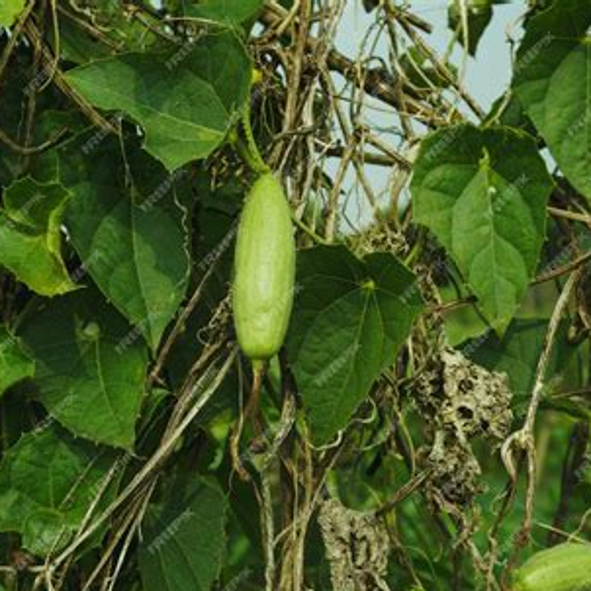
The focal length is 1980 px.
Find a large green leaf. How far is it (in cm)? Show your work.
Location: (484, 210)
Edge pixels: (464, 126), (509, 319)
Size in the image = √((509 − 464)² + (319 − 126)²) = 198 px
True size ≈ 9.8 cm
Depth = focal length × true size / size in the image = 1980 × 9.8 / 198 = 98.0 cm
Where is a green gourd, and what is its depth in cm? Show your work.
Location: (263, 271)
Edge pixels: (259, 363), (269, 175)
Size in the image = √((269 − 259)² + (363 − 175)²) = 188 px
True size ≈ 8.7 cm
Depth = focal length × true size / size in the image = 1980 × 8.7 / 188 = 91.6 cm
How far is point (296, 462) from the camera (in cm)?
100.8
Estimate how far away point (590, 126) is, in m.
0.999
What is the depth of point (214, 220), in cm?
103.4
